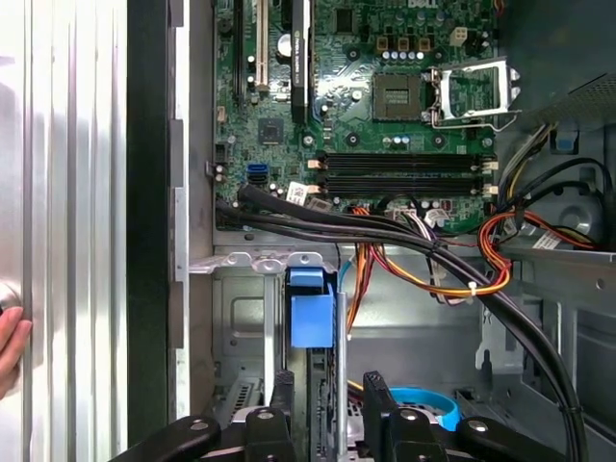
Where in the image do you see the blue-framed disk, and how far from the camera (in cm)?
(310, 308), 19.0 cm

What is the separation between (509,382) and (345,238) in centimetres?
19.2

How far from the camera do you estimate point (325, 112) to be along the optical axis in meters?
0.327

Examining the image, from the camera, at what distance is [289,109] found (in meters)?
0.329

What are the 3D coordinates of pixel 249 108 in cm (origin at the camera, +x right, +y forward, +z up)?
(-5.0, 32.8, 11.0)

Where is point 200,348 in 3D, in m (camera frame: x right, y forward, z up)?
(-0.083, 0.293, -0.088)

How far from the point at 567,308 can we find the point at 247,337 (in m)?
0.246

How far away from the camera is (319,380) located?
19.5 centimetres

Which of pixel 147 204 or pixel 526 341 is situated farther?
pixel 526 341

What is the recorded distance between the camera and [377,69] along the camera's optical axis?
0.330 m

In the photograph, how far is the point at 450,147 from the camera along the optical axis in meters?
0.331

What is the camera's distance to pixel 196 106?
271 mm

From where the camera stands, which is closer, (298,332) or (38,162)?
(298,332)

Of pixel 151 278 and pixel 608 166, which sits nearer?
pixel 151 278

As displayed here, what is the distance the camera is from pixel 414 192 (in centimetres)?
32.4

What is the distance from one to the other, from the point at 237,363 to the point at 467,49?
34.4cm

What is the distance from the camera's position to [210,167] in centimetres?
31.2

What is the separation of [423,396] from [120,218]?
0.943ft
